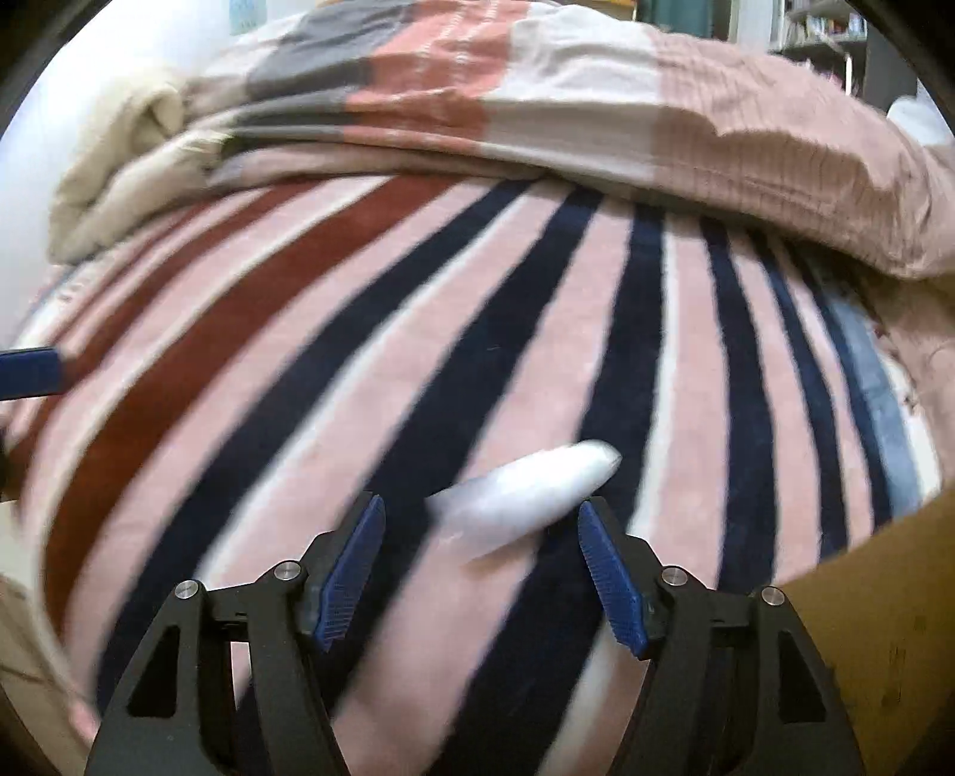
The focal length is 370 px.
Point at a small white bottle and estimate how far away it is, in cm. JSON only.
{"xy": [526, 498], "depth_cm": 11.4}
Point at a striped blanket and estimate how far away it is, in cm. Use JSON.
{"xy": [417, 333], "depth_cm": 17.7}
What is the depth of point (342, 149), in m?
0.310
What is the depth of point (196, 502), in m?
0.118
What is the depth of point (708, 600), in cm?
5.9
